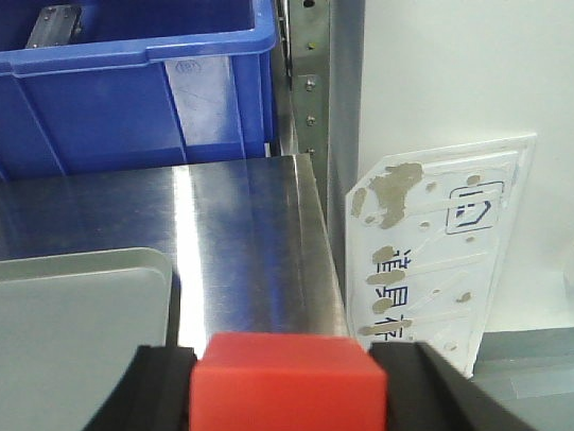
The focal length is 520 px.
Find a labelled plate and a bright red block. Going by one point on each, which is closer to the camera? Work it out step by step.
Labelled plate: pixel (435, 244), depth ≈ 96.5 cm
Bright red block: pixel (285, 425), depth ≈ 8.3 cm
Comparison: 8.3 < 96.5
Closer to the camera: bright red block
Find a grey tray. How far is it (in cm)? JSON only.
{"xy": [48, 349], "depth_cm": 39.0}
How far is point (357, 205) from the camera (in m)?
0.881
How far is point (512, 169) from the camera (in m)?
0.893
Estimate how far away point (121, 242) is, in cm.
47.7
